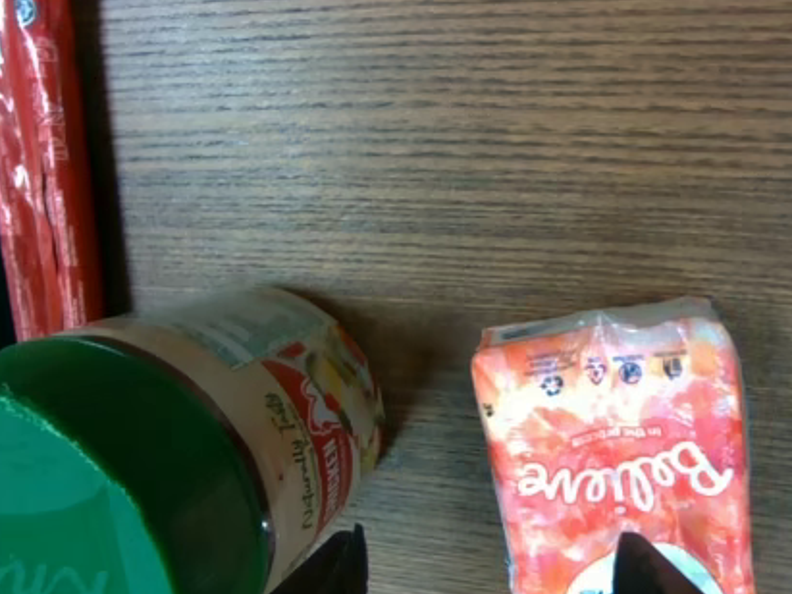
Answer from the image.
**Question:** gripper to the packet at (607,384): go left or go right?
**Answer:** right

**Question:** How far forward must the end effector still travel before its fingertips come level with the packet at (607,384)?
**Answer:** 3.8cm

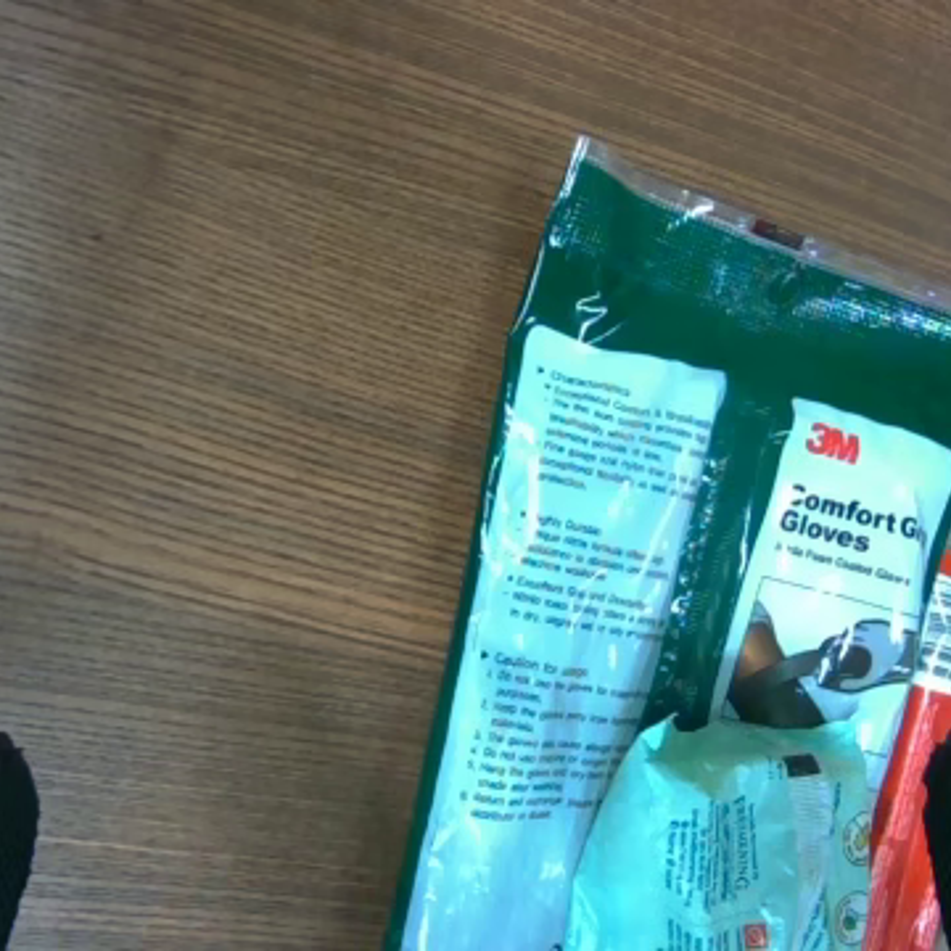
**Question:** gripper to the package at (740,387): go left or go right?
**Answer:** right

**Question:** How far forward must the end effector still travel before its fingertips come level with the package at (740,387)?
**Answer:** 13.0cm

